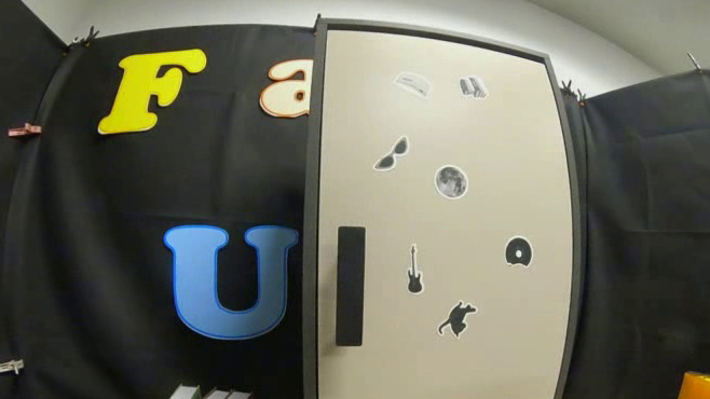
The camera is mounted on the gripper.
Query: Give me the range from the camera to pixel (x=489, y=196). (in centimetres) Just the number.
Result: 43.1
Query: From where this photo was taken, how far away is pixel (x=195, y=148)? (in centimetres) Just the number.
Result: 82.0
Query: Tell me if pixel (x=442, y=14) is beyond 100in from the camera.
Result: Nope.
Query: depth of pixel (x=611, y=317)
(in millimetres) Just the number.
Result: 1012
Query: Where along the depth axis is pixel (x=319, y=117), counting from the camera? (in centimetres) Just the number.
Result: 43.8
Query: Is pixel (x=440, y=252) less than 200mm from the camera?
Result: Nope.
